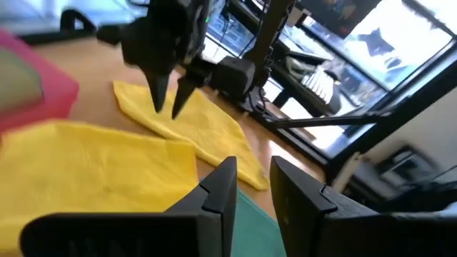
> how far to the yellow towel at x=203, y=126 from the fingertips
Options: 434 mm | 686 mm | 1085 mm
434 mm
> Question for the scene: gripper goes 300 mm ahead in its facing direction — is the teal towel at x=258, y=240 still beyond it?
Options: No | Yes
No
> What vertical correction in the tool frame aligns the tool tip with the teal towel at x=258, y=240?
Options: down: 259 mm | up: 259 mm
down: 259 mm
